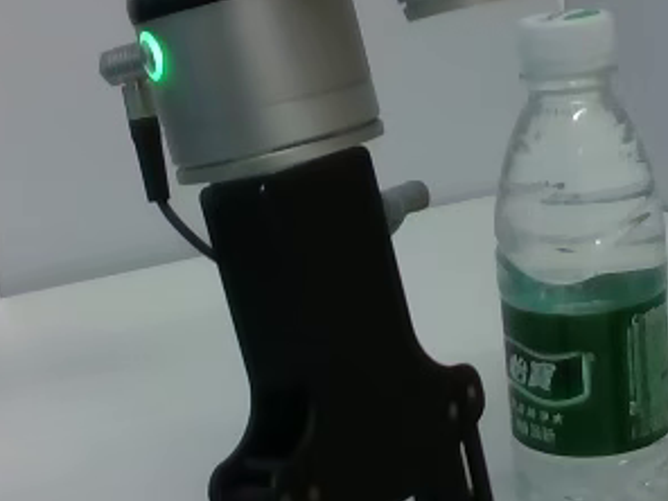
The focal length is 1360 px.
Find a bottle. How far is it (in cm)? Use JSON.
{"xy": [578, 208], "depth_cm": 45.0}
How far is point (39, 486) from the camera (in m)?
0.564
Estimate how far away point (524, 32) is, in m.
0.448
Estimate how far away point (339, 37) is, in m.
0.333
